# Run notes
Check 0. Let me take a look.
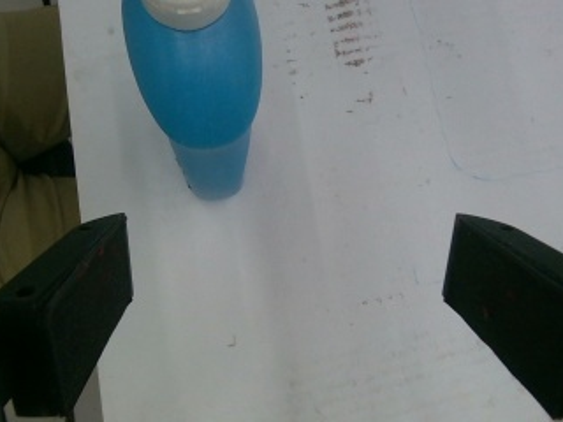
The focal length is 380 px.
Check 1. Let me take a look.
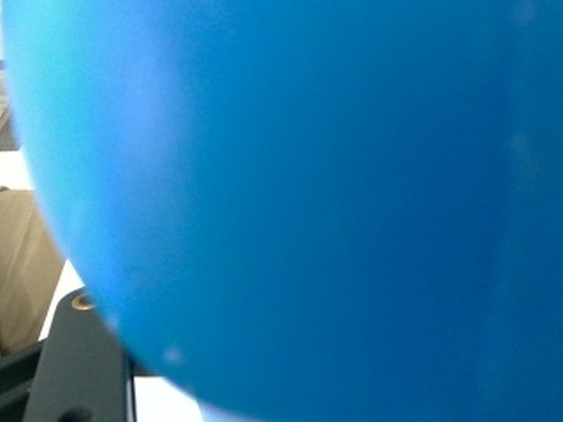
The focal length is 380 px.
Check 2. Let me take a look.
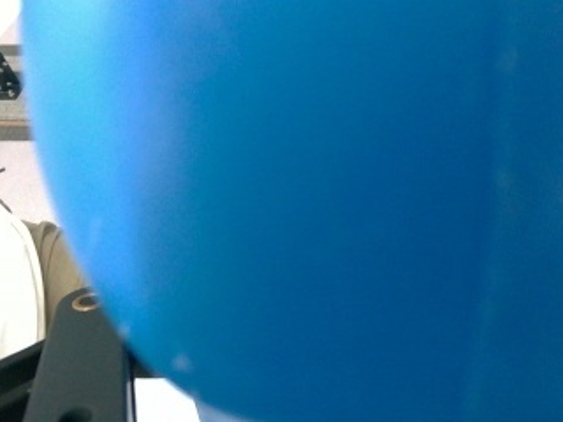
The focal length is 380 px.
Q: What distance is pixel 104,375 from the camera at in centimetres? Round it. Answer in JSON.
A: {"value_cm": 6}
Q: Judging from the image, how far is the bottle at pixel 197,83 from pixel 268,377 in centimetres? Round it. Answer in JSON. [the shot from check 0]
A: {"value_cm": 23}
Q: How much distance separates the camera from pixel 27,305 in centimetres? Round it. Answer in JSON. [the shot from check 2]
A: {"value_cm": 36}
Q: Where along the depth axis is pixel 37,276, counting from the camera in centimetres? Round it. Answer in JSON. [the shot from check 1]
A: {"value_cm": 34}
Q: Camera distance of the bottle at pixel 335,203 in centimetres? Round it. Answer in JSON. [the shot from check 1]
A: {"value_cm": 5}
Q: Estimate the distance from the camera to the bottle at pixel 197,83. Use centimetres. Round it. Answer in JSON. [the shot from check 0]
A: {"value_cm": 14}
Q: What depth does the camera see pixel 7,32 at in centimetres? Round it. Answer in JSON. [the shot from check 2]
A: {"value_cm": 173}
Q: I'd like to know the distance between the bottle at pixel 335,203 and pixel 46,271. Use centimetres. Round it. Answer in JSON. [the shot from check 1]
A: {"value_cm": 38}
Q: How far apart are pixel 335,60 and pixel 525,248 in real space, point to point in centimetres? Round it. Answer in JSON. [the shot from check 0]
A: {"value_cm": 28}
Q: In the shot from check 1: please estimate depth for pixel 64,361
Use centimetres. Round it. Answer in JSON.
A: {"value_cm": 6}
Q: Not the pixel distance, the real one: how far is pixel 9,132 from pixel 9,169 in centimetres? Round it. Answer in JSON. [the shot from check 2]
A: {"value_cm": 20}
